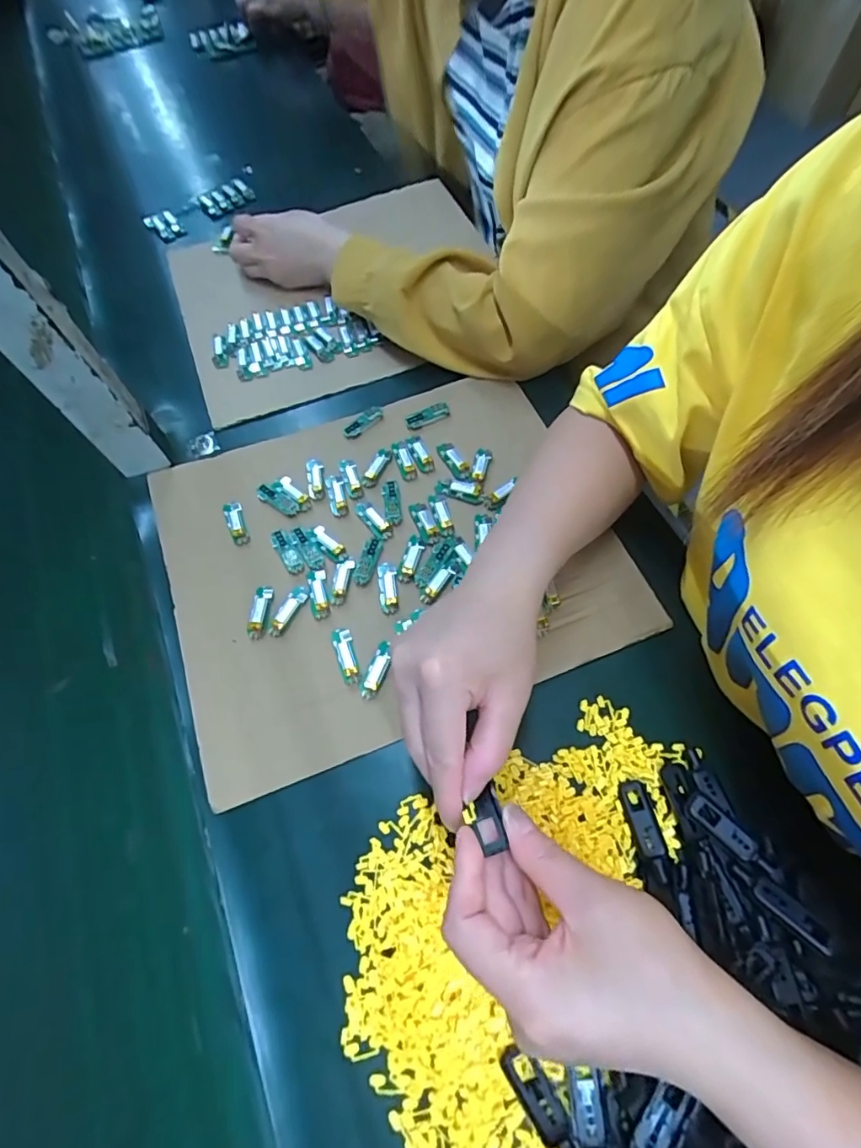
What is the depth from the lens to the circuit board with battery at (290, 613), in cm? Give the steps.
Edge pixels: (306, 586), (271, 635)
True size across the view ≈ 4.6 cm
Apparent size = sqrt((306 - 271)^2 + (635 - 586)^2) = 60 px
Focal length ≈ 530 px
Depth = focal length * true size / apparent size = 530 * 4.6 / 60 = 40.6 cm
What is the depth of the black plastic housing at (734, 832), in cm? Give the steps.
Edge pixels: (690, 798), (782, 881)
True size across the view ≈ 7.5 cm
Apparent size = sqrt((782 - 690)^2 + (881 - 798)^2) = 124 px
Depth = focal length * true size / apparent size = 530 * 7.5 / 124 = 32.1 cm
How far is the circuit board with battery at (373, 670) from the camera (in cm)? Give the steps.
Edge pixels: (389, 644), (365, 697)
True size across the view ≈ 4.3 cm
Apparent size = sqrt((389 - 365)^2 + (697 - 644)^2) = 58 px
Depth = focal length * true size / apparent size = 530 * 4.3 / 58 = 39.3 cm
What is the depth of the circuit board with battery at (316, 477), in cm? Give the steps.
Edge pixels: (314, 459), (315, 500)
True size across the view ≈ 3.6 cm
Apparent size = sqrt((315 - 314)^2 + (500 - 459)^2) = 41 px
Depth = focal length * true size / apparent size = 530 * 3.6 / 41 = 46.5 cm
